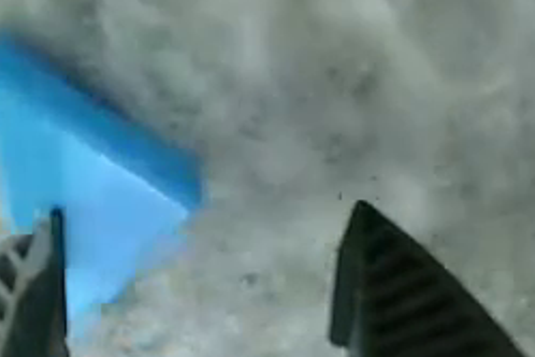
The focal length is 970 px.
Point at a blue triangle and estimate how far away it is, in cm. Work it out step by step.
Location: (82, 181)
Edge pixels: (13, 33), (145, 267)
Span in the image = sqrt((145 - 13)^2 + (267 - 33)^2) = 269 px
Physical span: about 3.3 cm
Distance from the camera = focal length * physical span / span in the image = 970 * 3.3 / 269 = 11.9 cm
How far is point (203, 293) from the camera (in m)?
0.131
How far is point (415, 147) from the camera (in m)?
0.122
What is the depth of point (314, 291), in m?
0.132
